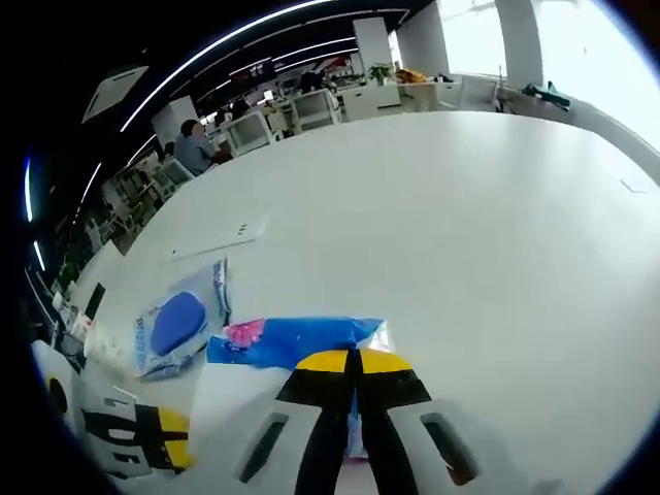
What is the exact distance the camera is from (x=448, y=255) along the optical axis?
0.666ft

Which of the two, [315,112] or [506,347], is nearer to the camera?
[506,347]

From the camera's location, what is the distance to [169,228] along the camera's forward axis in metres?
0.473

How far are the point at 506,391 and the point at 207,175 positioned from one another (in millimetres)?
1076

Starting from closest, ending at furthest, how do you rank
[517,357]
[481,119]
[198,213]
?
[517,357] < [198,213] < [481,119]

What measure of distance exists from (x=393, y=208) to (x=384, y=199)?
27mm

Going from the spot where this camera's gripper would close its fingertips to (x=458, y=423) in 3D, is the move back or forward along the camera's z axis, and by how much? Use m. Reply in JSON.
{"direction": "back", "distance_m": 0.081}

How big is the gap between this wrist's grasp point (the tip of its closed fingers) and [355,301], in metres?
0.066

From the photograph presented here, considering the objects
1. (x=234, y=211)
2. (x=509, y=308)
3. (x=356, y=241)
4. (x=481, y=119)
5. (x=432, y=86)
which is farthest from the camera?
(x=432, y=86)

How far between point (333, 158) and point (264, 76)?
3764 millimetres

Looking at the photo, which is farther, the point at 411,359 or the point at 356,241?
the point at 356,241

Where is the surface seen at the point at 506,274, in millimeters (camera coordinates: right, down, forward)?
(153, 21, 168)

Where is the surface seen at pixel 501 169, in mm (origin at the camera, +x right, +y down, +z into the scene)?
(273, -147, 295)

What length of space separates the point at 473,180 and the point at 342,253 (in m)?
0.233

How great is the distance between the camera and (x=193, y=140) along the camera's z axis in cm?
178.6

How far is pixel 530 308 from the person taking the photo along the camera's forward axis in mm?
137

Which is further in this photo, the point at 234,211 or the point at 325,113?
the point at 325,113

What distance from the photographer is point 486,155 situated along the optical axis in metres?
0.341

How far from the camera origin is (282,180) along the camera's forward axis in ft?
1.422

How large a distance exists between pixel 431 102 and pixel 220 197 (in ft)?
10.293

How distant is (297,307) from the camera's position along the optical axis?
0.202 m

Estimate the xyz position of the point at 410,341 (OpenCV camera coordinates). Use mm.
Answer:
(49, 69, 154)

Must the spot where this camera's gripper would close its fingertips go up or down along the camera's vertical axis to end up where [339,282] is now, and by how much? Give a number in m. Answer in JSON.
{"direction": "up", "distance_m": 0.027}

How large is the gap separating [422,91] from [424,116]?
8.393ft

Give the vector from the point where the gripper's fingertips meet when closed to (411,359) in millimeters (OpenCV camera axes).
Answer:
(37, 24, 17)

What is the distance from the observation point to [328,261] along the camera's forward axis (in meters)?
0.235

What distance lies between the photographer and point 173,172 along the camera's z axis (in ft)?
5.470
